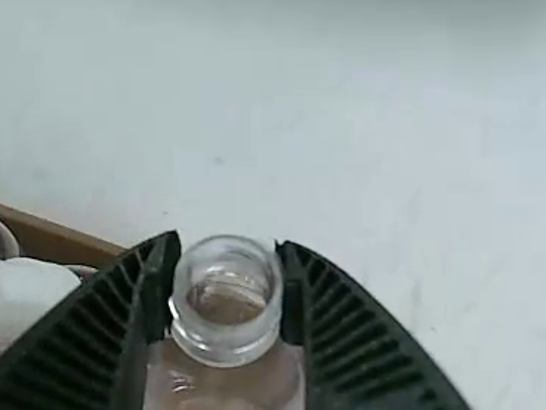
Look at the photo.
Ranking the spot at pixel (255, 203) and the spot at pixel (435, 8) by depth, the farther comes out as the spot at pixel (435, 8).
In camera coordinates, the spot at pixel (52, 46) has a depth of 352 millimeters.
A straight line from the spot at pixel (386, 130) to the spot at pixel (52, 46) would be 183 millimeters long.
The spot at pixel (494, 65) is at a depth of 358 millimeters.
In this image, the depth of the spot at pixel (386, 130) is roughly 336 millimeters.
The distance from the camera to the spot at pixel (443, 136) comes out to 336 millimeters.
